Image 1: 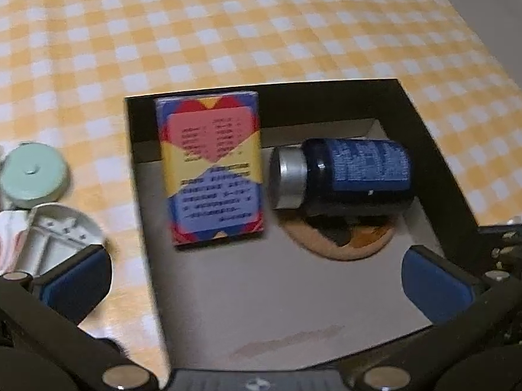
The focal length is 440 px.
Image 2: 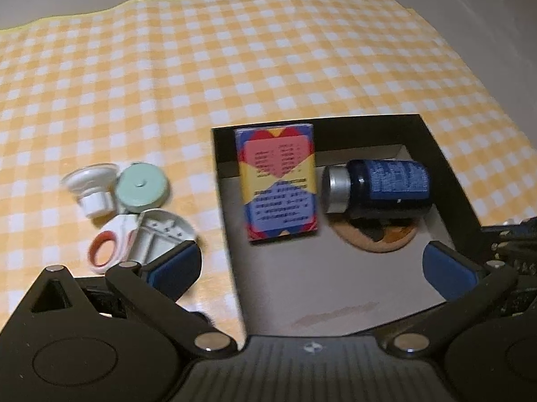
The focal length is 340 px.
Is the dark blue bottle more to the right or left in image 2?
Right.

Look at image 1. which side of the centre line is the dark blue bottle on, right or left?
Right.

